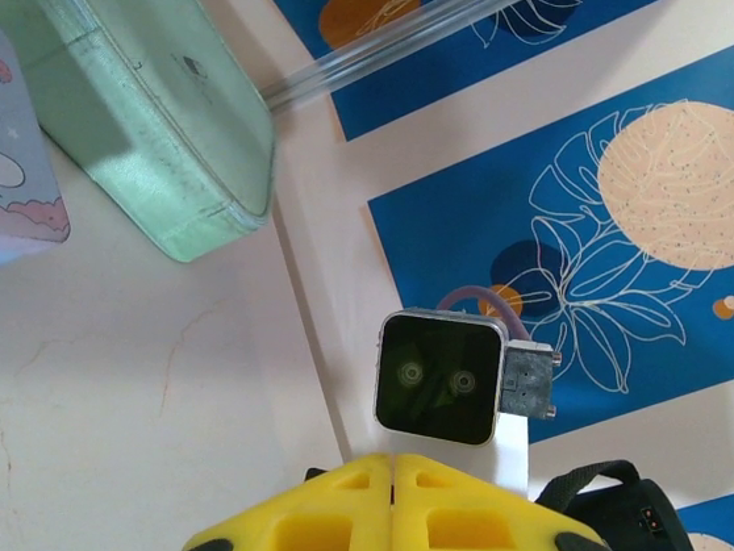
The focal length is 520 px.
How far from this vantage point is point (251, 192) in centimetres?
48.7

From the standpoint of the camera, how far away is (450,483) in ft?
0.255

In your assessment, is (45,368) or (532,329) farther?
(532,329)

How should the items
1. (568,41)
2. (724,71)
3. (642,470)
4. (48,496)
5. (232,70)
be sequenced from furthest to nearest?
(568,41)
(724,71)
(642,470)
(232,70)
(48,496)

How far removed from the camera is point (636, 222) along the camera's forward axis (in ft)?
2.292

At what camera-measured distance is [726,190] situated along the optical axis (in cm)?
67.4

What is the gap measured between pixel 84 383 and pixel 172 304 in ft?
0.428

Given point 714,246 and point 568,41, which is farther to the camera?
point 568,41

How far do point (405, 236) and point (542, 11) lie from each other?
0.409 m

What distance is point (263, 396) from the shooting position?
54.4 centimetres

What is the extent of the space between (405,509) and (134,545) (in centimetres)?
32.7

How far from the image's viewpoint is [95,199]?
0.417m

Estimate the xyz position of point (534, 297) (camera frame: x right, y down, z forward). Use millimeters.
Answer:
(235, 32, 716)

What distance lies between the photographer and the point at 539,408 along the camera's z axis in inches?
6.68

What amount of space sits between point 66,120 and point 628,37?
2.432 feet

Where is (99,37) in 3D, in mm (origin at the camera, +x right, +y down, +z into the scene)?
(-181, -161, 356)

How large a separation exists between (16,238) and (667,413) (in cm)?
70.5

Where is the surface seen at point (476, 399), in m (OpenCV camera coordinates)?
(0.037, 0.041, 0.170)

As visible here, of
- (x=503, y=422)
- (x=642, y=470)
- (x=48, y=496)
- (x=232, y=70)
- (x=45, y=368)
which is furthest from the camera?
(x=642, y=470)

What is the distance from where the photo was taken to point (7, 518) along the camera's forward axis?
0.262m

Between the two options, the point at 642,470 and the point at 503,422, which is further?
the point at 642,470

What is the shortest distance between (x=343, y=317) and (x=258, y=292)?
0.636 feet

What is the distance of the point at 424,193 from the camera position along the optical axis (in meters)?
0.794
